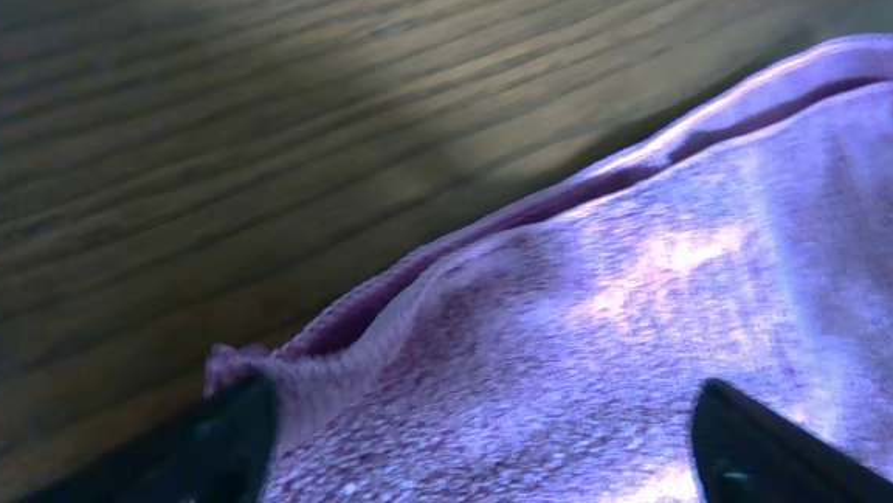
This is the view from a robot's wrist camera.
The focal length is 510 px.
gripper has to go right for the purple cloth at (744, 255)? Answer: Yes
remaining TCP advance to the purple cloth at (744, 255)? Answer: About 7.8 cm
